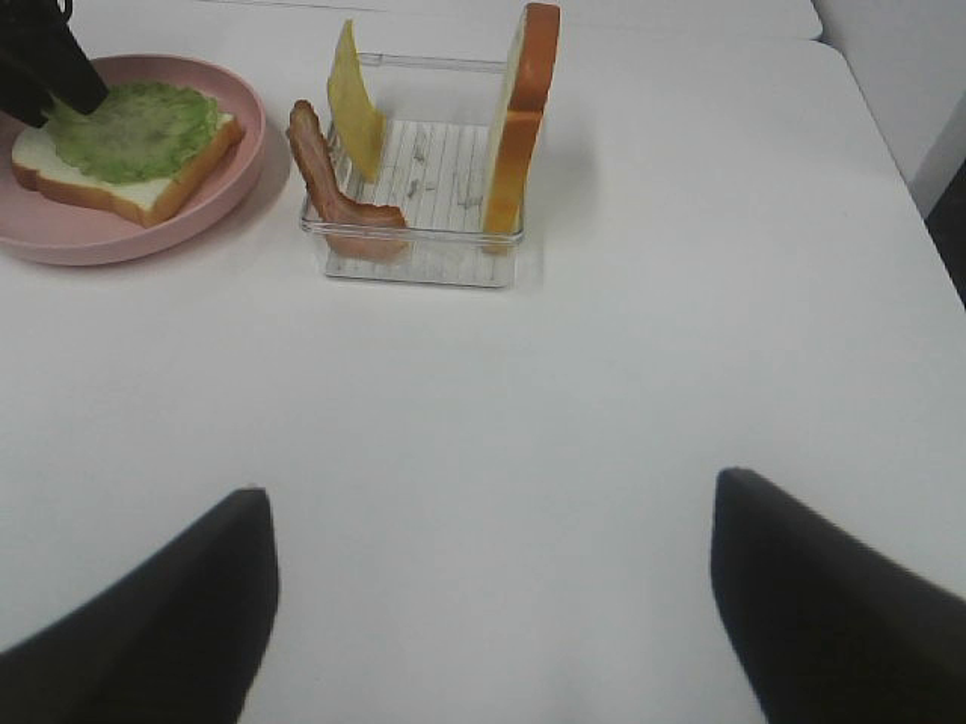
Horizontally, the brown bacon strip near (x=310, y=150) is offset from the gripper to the left.
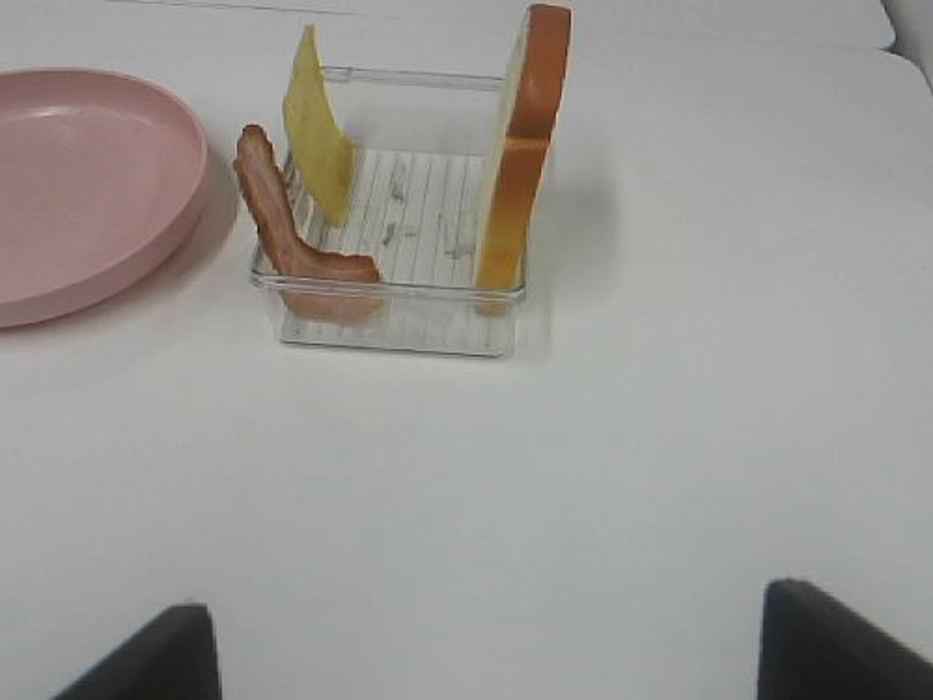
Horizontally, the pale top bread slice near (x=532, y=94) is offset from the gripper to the right.
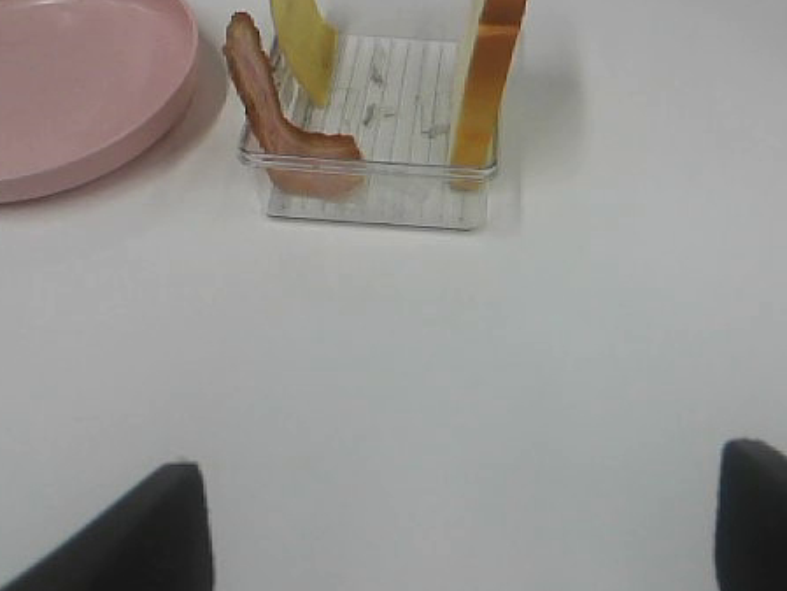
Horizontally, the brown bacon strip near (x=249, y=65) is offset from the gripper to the left.
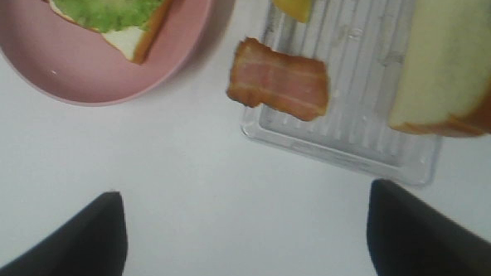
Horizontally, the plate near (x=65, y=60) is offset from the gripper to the left.
